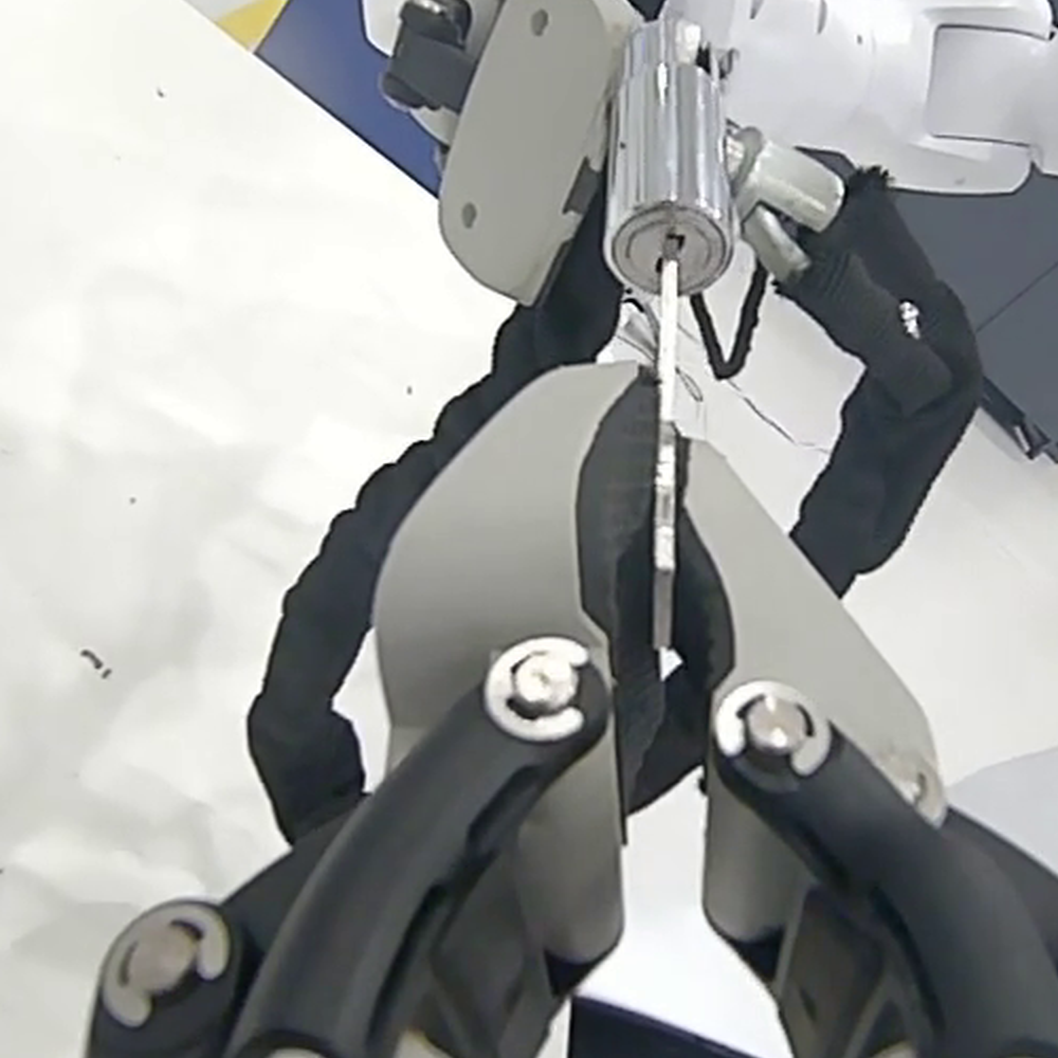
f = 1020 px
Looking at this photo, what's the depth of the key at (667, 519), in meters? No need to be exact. Around 0.12 m.
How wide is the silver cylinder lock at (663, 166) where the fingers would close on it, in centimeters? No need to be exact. Somewhere near 2 cm.
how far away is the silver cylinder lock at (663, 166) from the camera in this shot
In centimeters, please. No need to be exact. Approximately 15 cm.
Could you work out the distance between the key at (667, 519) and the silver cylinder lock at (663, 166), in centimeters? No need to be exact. ~6 cm
